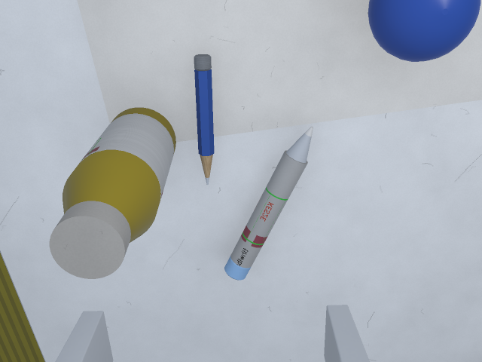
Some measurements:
(1) Let me know if the pencil located at (204, 111) or the bottle is nearer to the fingertips. Reply in plain English.
Solution: My pick is the bottle.
(2) The ball is the target. How far do I shift sideways and vertically to align? (in cm) Reply in plain English.
Solution: Needs 9.6 cm right and 6.4 cm up to point at the ball.
(3) Am I to the right of the marker located at (269, 207), meaning I should slide left? (Y/N)
Solution: N
(4) Nearest to the fingers out of the surface at (129, 188) and the surface at (261, 167)? Reply in plain English.
Solution: The surface at (129, 188) is the closer one.
